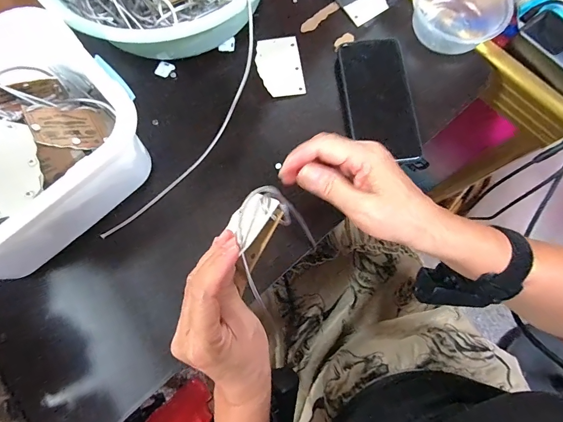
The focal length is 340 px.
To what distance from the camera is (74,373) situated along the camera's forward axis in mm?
358

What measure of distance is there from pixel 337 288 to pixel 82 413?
371mm

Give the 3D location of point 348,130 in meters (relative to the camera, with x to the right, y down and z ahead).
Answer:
(0.079, -0.097, 0.415)

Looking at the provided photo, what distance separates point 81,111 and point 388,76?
0.351 m

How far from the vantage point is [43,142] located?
0.308m

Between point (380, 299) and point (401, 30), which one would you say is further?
point (380, 299)

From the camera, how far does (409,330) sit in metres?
0.505

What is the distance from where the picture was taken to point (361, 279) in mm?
556

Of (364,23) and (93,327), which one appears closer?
(93,327)

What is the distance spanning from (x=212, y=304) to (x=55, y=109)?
265 mm

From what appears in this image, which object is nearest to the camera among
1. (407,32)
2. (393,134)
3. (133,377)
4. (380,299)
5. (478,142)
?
(133,377)

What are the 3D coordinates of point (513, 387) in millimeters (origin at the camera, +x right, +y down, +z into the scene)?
(291, 222, 448)

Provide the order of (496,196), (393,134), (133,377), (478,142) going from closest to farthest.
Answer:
(133,377), (393,134), (478,142), (496,196)

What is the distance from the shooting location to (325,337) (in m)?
0.502

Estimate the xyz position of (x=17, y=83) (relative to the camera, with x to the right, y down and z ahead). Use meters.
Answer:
(-0.267, -0.128, 0.328)

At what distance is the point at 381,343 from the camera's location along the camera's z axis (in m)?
0.459

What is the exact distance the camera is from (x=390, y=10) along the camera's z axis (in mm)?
462

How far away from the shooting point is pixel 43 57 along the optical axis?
1.154ft

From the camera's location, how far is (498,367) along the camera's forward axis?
45.1 centimetres

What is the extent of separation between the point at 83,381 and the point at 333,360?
29.5 cm

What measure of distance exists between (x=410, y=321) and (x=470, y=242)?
26.9 centimetres

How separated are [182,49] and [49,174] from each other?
22.2 centimetres
